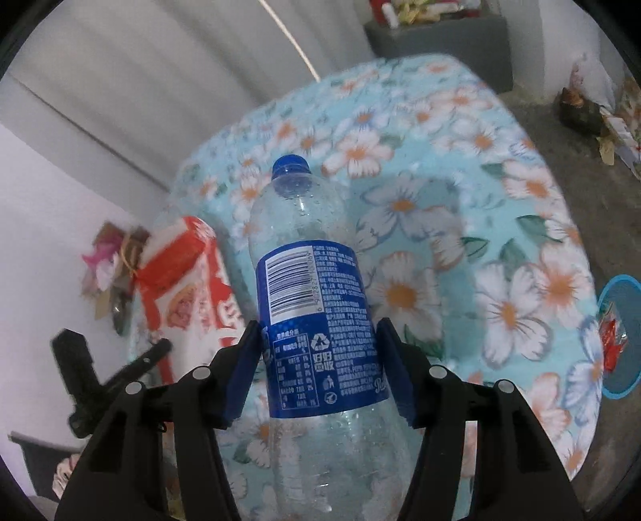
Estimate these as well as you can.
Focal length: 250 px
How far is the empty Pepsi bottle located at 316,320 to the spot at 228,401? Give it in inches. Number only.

1.8

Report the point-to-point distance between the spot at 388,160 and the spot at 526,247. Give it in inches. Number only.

5.5

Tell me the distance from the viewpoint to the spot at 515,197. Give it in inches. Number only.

5.8

